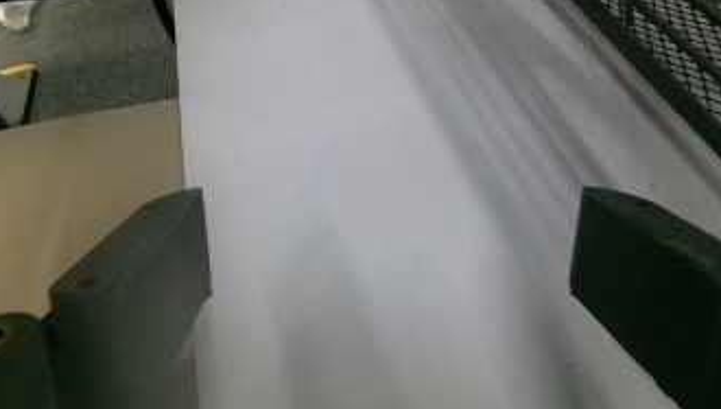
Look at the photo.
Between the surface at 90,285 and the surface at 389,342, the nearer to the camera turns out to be the surface at 90,285.
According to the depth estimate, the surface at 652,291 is 0.075 metres from the camera.
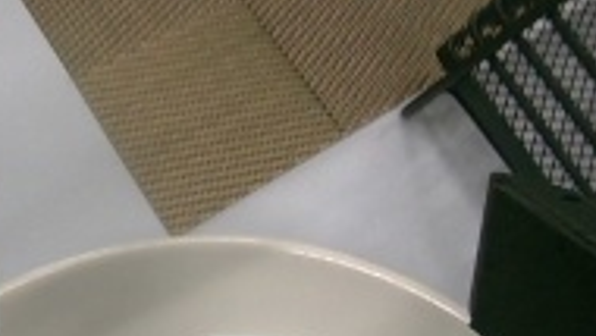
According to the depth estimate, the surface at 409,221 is 0.191 metres from the camera.
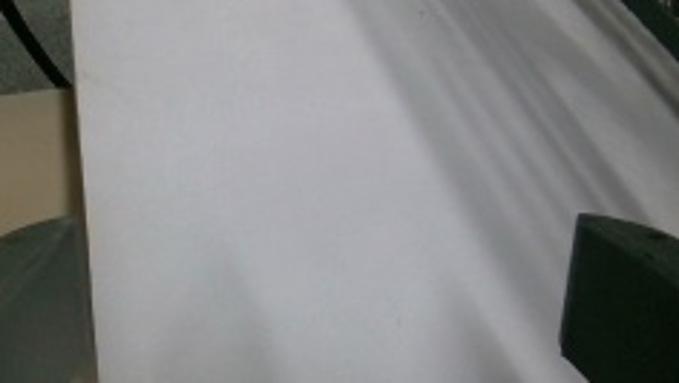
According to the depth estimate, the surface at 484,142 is 0.155 metres from the camera.
